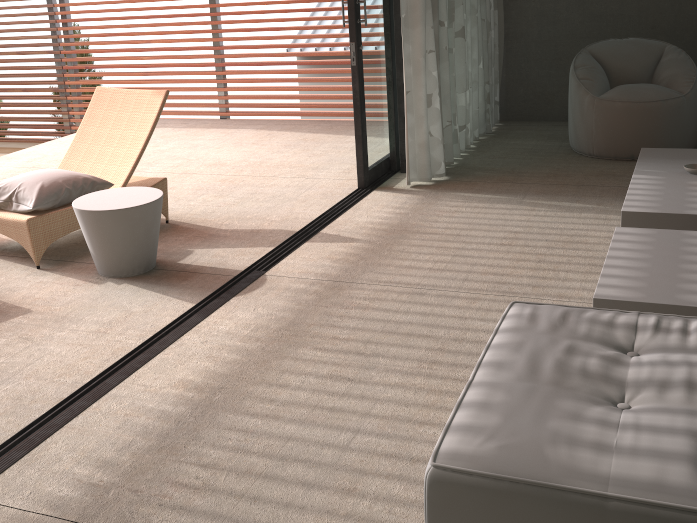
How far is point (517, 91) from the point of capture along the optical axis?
788 centimetres

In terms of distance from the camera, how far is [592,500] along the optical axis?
77.5 inches

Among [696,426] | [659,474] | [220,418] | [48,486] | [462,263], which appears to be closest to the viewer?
[659,474]

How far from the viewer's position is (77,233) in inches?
214

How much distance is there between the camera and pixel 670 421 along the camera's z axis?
2.18 meters

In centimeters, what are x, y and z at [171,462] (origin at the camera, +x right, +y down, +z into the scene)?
(-57, 64, 286)

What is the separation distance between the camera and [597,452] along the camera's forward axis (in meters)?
2.08

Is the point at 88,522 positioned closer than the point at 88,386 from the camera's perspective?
Yes

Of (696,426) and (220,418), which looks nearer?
(696,426)

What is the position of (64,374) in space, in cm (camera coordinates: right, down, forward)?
(-114, 45, 356)

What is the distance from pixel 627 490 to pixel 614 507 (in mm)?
47

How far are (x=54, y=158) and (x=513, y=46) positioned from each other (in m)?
4.19

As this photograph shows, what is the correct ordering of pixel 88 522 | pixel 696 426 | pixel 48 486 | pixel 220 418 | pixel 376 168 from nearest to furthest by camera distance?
pixel 696 426 < pixel 88 522 < pixel 48 486 < pixel 220 418 < pixel 376 168

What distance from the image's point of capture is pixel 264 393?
10.7ft

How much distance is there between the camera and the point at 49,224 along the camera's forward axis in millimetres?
4824

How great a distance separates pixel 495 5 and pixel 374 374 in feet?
16.6

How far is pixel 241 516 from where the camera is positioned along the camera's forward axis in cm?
258

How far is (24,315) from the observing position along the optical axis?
13.7 ft

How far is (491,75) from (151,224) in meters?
3.89

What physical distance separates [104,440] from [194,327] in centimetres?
94

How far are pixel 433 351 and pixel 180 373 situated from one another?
3.26 ft

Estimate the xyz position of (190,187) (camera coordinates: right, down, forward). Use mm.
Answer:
(-1153, -540, 6394)
